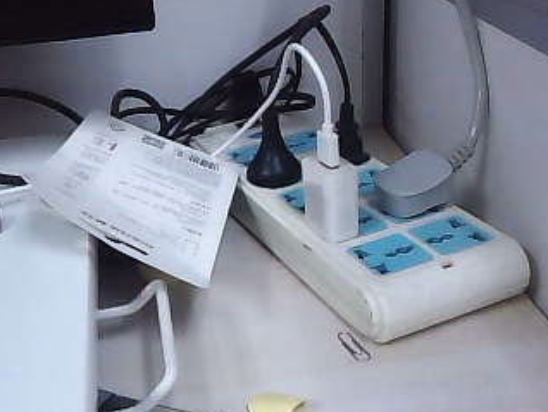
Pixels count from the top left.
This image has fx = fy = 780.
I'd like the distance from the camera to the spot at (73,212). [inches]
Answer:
About 15.4 inches
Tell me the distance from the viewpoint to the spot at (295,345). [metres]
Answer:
About 0.405 metres
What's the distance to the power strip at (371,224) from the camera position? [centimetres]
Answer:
About 44.4 centimetres
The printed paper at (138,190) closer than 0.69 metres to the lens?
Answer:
Yes
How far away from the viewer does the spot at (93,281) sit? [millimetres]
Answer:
About 367 millimetres
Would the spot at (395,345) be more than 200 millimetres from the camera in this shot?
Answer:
Yes
